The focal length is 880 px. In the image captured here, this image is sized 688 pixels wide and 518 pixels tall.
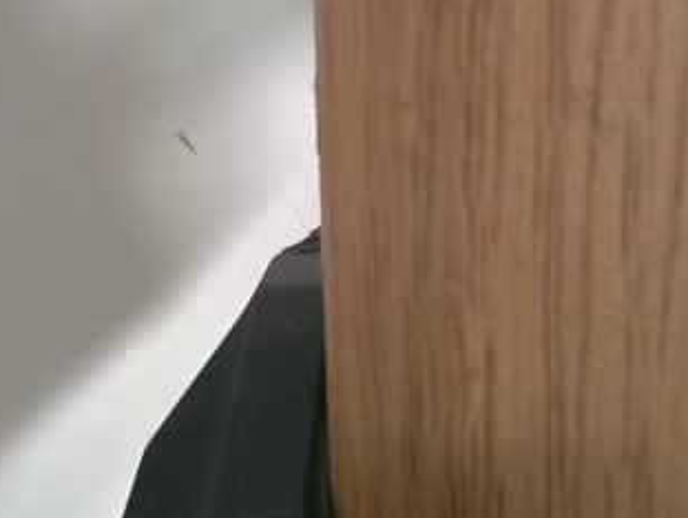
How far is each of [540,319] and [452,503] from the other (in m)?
0.014

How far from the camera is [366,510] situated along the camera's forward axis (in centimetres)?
6.3

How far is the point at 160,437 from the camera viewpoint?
0.230 feet

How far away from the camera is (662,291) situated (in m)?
0.057

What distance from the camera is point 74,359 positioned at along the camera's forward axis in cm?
17.9

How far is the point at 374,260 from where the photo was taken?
0.059 metres

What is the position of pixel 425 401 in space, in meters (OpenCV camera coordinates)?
(0.006, 0.010, 0.060)

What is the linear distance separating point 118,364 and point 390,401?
0.137m

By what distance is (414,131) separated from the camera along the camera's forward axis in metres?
0.057

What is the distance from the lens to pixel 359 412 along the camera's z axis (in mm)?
61

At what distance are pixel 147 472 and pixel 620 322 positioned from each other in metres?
0.036

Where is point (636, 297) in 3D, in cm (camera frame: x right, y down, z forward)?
(1.9, 0.3, 5.7)

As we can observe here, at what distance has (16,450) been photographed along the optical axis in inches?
6.47

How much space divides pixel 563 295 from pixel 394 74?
0.018m

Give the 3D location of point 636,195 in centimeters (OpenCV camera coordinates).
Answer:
(1.9, -0.4, 5.6)

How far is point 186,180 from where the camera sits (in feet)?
0.707
